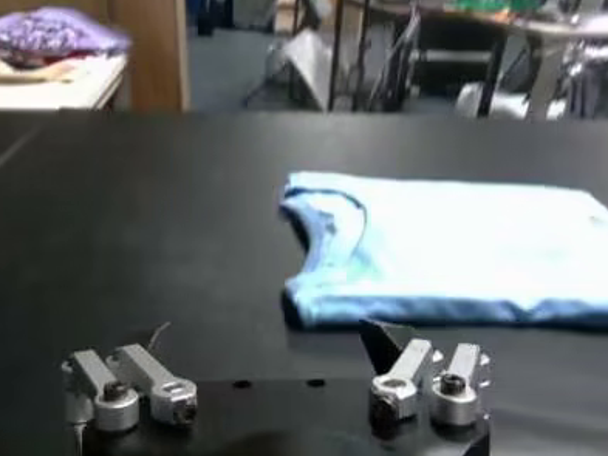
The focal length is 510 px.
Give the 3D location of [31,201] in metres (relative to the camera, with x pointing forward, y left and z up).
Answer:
(0.457, 0.258, 0.025)

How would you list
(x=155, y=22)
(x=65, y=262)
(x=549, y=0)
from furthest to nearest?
(x=549, y=0) > (x=155, y=22) > (x=65, y=262)

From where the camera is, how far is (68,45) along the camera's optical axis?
0.83 metres

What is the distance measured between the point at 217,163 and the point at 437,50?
3721mm

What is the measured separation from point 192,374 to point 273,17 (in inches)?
232.30

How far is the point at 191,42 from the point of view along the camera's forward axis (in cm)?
501.7

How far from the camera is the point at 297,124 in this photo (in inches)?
27.65

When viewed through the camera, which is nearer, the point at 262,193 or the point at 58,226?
the point at 58,226

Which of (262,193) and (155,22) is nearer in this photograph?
(262,193)

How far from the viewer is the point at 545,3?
250.6 centimetres

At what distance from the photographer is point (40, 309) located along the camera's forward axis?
328 mm

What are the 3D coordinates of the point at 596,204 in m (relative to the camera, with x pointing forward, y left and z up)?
(0.470, -0.252, 0.020)

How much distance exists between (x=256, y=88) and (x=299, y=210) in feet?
10.87

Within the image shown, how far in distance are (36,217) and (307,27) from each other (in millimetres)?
3636

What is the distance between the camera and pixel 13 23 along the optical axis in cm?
85.5

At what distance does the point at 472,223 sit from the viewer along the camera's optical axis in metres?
0.44

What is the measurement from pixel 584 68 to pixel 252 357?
2145 mm

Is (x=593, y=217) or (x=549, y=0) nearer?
(x=593, y=217)

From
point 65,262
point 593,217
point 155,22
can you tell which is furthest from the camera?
point 155,22

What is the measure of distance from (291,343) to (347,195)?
18.1 centimetres

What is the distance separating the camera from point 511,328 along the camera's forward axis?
360 millimetres

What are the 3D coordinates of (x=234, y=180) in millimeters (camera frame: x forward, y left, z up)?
(535, 75, 51)

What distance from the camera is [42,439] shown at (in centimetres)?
24.5
